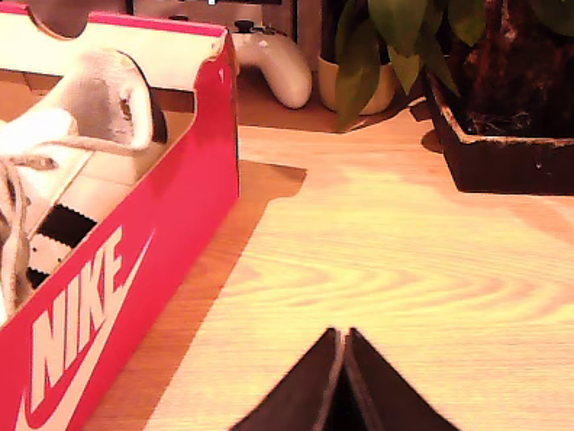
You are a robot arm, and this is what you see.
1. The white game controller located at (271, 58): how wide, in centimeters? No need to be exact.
About 4 cm, judging by the image.
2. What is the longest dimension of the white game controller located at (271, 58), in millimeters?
Approximately 73 mm.
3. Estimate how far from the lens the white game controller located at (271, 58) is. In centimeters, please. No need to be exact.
The camera is 55 cm from the white game controller located at (271, 58).
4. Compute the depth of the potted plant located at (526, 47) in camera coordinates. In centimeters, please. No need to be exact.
Close to 46 cm.
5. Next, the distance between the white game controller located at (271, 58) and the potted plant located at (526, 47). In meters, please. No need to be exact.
Roughly 0.20 m in a straight line.
